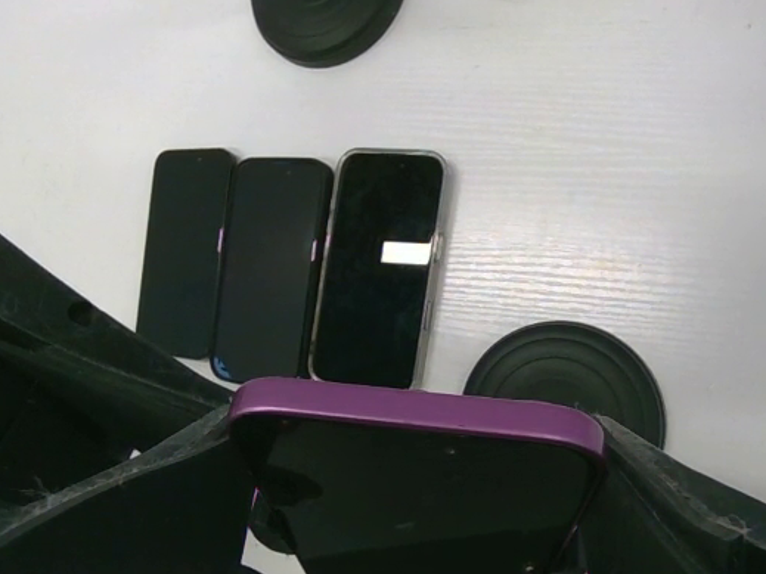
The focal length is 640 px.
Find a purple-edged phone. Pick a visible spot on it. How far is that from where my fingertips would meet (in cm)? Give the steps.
Where the fingertips would meet: pixel (415, 422), depth: about 14.9 cm
Purple-edged phone: pixel (428, 487), depth: about 12.7 cm
Ahead = object depth - fingertip depth = 12.7 - 14.9 = -2.2 cm
Right of the fingertips: about 0.3 cm
Down from the fingertips: about 1.0 cm
Distance = sqrt(ahead^2 + right^2 + down^2) = sqrt((-2.2)^2 + 0.3^2 + 1.0^2) = 2.4 cm
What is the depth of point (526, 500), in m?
0.127
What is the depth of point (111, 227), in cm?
48.2
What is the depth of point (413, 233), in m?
0.387
